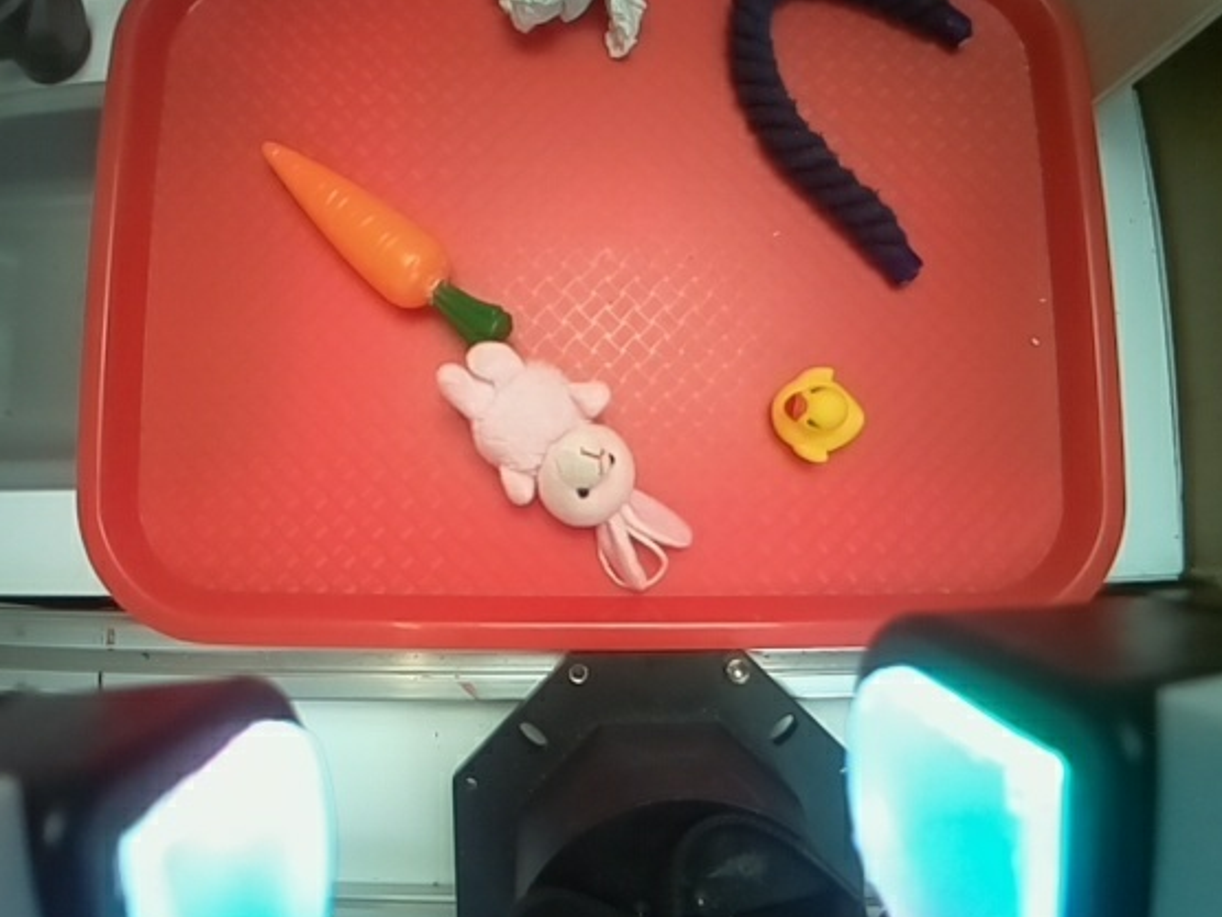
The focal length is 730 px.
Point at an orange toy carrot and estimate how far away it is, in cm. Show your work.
Position in the image: (368, 240)
Edge pixels: (358, 272), (405, 220)
Size in pixels = sqrt((405 - 358)^2 + (272 - 220)^2) = 70 px
Actual size ≈ 2.6 cm
Depth = focal length * actual size / size in pixels = 730 * 2.6 / 70 = 27.1 cm
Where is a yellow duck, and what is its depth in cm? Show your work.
Position in the image: (818, 412)
Edge pixels: (783, 440), (848, 392)
Size in pixels = sqrt((848 - 783)^2 + (440 - 392)^2) = 81 px
Actual size ≈ 3.0 cm
Depth = focal length * actual size / size in pixels = 730 * 3.0 / 81 = 27.0 cm
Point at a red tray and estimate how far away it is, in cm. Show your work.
Position in the image: (262, 520)
Edge pixels: (89, 288), (1106, 288)
Size in pixels = 1106 - 89 = 1017 px
Actual size ≈ 41.0 cm
Depth = focal length * actual size / size in pixels = 730 * 41.0 / 1017 = 29.4 cm
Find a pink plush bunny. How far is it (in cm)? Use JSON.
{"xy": [559, 456], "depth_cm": 25.5}
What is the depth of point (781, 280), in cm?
29.2
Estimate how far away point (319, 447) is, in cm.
28.4
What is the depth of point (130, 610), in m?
0.264
